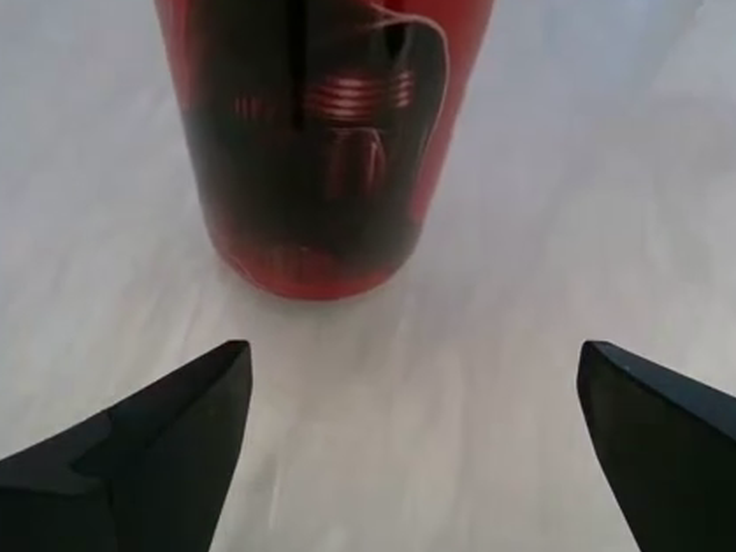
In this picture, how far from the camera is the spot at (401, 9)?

roughly 87 millimeters

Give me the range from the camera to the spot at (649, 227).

roughly 192 millimeters

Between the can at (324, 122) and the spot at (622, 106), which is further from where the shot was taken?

the spot at (622, 106)

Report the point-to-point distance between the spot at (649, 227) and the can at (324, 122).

roughly 136 millimeters

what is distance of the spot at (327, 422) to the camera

roughly 149 millimeters

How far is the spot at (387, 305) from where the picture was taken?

roughly 168 millimeters

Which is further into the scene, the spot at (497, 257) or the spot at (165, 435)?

the spot at (497, 257)

